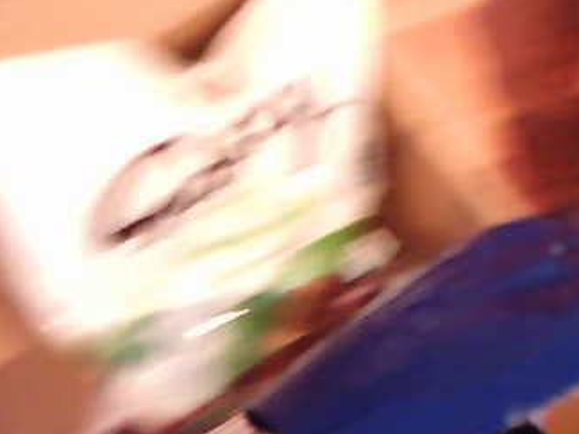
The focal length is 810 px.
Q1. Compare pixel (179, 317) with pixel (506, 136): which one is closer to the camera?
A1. Pixel (179, 317) and pixel (506, 136) differ in depth, and the closer of them is pixel (179, 317).

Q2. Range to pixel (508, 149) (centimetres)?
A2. The picture puts pixel (508, 149) at a depth of 29.9 cm.

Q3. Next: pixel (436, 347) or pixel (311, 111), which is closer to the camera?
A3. Comparing pixel (436, 347) with pixel (311, 111), the nearer to the camera is pixel (436, 347).

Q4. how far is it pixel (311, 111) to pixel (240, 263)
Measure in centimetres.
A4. The segment joining pixel (311, 111) and pixel (240, 263) has a length of 4.5 cm.

